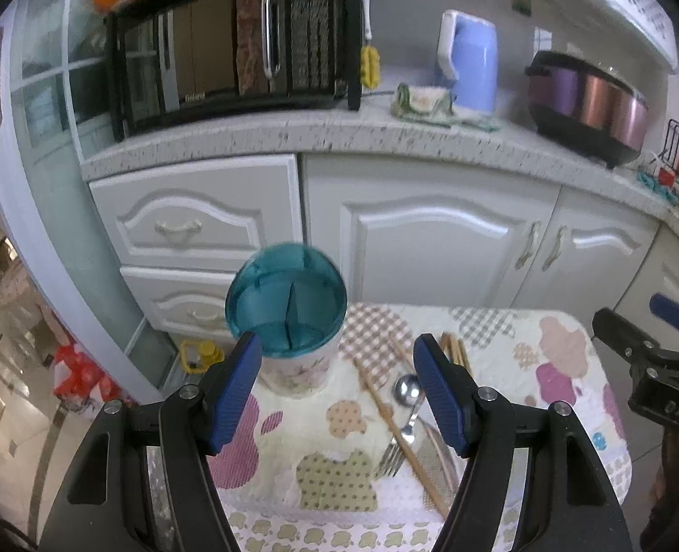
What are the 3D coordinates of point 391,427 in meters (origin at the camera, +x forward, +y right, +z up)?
(0.281, 0.060, -0.171)

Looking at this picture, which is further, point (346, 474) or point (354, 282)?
point (354, 282)

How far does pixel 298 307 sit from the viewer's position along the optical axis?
11.68 inches

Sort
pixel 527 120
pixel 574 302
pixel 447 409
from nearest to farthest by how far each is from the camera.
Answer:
pixel 447 409 → pixel 574 302 → pixel 527 120

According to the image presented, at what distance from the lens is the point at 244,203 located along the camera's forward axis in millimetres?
404

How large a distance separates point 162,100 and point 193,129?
448 millimetres

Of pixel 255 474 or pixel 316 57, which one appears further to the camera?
pixel 316 57

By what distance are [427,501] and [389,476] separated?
5.3 centimetres

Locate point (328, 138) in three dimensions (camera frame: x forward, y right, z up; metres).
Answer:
(0.336, -0.014, 0.180)

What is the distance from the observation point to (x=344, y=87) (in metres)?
0.390

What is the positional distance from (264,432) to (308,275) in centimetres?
18.9

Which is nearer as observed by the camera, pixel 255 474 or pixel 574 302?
pixel 255 474

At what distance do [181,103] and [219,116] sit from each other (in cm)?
8.6

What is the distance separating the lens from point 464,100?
0.468 m

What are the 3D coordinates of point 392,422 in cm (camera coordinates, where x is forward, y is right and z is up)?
(28.5, 6.1, -16.8)

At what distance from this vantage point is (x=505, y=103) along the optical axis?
0.621 metres

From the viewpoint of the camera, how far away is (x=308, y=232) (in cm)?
46.0

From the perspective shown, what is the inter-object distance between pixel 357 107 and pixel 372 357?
386 mm

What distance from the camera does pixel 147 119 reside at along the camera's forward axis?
411 millimetres

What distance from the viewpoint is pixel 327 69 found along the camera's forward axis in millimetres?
354

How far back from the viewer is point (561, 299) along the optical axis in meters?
0.517

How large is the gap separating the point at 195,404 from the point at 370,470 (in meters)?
0.254

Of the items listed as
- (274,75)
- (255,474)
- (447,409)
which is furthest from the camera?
(274,75)
